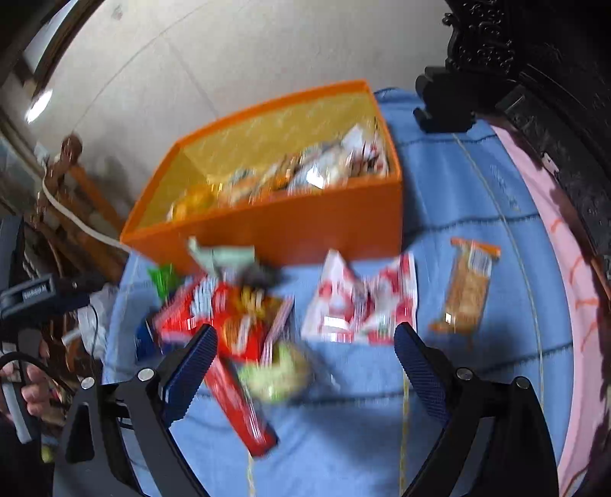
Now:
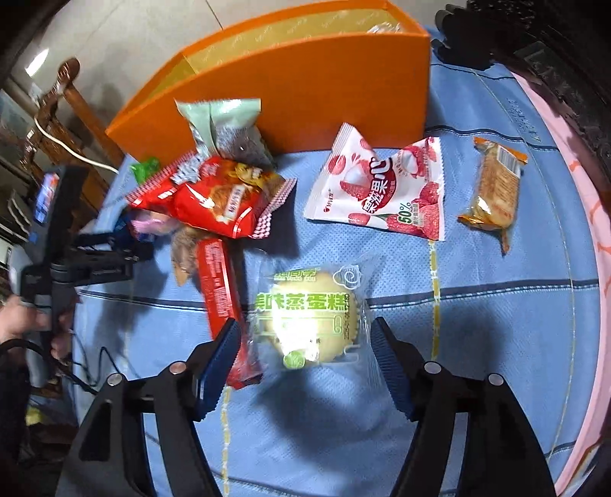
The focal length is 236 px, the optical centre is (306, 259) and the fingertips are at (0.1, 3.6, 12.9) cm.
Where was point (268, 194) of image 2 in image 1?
[270, 319]
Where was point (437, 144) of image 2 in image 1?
[411, 260]
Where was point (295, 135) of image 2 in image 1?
[290, 253]
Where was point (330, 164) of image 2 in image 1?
[320, 291]
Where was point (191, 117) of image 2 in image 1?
[197, 259]
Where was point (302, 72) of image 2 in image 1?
[290, 218]
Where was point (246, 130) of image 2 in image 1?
[247, 268]
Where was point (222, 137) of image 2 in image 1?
[227, 275]
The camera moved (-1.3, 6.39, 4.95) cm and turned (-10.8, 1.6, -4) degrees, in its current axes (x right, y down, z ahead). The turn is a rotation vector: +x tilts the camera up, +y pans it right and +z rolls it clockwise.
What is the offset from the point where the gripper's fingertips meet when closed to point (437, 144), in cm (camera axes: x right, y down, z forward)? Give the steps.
In image 1: (411, 260)
Lens distortion: too large to triangulate
Depth ≈ 15.4 cm
Right of the camera ≈ 10.6 cm
Down from the camera ≈ -9.4 cm
From the fingertips = (right, down, depth) - fingertips = (10.6, -9.4, 15.4) - (0.1, 3.6, 12.9) = (10.5, -13.0, 2.5) cm
Would the fingertips close on that exact spot? no
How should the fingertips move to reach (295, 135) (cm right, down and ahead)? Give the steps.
In image 1: (290, 253)
Lens distortion: too large to triangulate
Depth ≈ 19.5 cm
Right of the camera ≈ -1.0 cm
Down from the camera ≈ -11.4 cm
From the fingertips = (right, down, depth) - fingertips = (-1.0, -11.4, 19.5) - (0.1, 3.6, 12.9) = (-1.1, -15.0, 6.6) cm
Would the fingertips close on that exact spot? no
